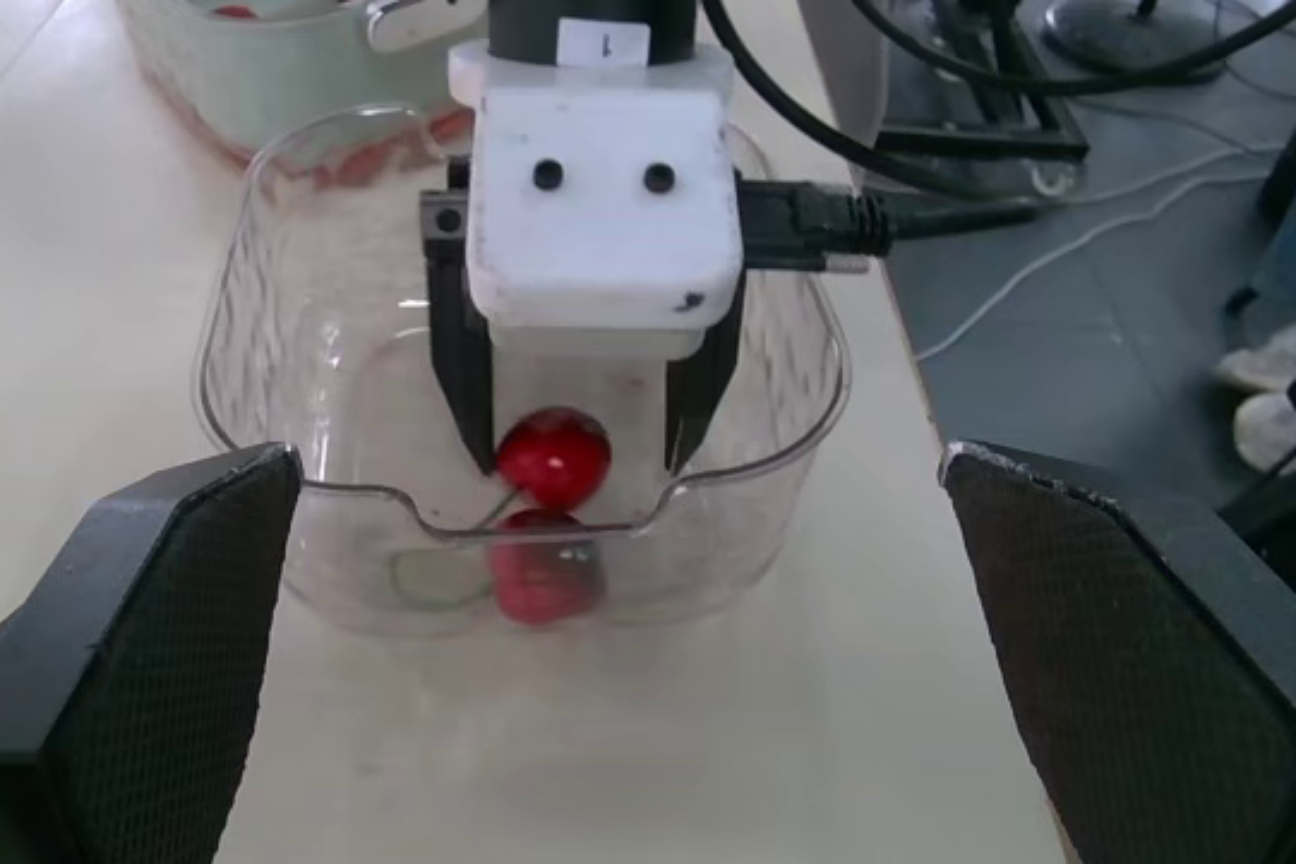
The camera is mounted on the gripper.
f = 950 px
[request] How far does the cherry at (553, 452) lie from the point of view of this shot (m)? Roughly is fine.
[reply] 0.26 m
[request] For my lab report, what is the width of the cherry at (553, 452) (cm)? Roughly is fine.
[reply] 3 cm
